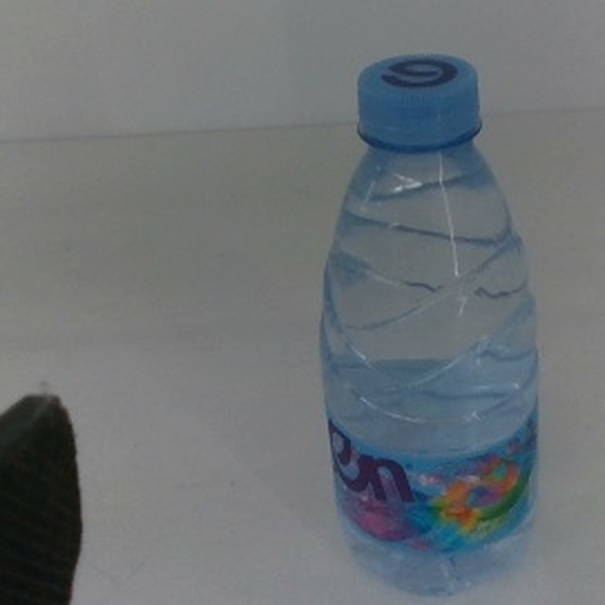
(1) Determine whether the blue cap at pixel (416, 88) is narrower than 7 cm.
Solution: Yes.
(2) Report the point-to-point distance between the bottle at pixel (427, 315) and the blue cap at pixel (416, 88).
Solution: 6.1 cm.
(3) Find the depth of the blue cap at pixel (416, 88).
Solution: 24.9 cm.
